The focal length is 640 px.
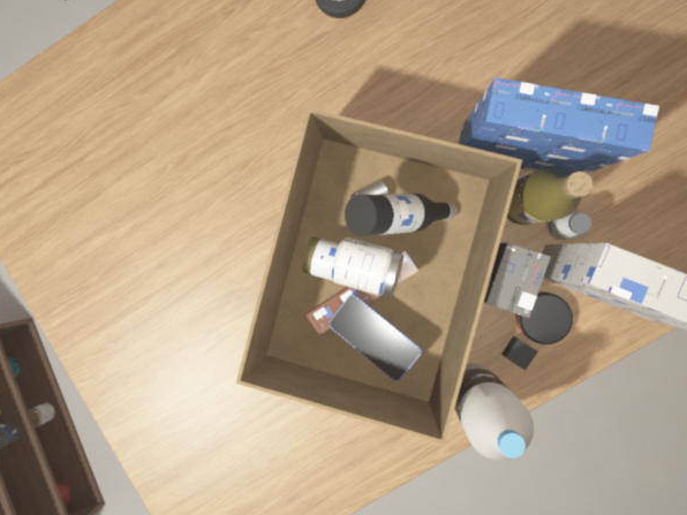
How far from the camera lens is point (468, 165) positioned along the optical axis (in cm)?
99.1

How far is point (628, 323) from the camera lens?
108.1 centimetres

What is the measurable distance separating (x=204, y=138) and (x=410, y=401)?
575 mm

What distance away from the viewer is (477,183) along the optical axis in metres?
1.087

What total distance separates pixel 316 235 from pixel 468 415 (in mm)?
406

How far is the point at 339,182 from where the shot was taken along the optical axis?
1099mm

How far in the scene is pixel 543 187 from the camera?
867 mm

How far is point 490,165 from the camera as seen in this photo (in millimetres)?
942

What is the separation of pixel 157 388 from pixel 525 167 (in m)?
0.741

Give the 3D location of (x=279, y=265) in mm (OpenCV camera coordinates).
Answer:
(-99, 13, 979)

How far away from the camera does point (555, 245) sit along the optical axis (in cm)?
102.4

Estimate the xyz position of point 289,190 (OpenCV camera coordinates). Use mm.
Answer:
(-75, -93, 887)

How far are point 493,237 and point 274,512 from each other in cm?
61.8

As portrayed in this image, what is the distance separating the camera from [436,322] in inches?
43.07

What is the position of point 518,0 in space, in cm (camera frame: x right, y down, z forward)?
(29.2, -43.1, 108.3)

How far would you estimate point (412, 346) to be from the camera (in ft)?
3.343

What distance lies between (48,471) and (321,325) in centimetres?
128.8
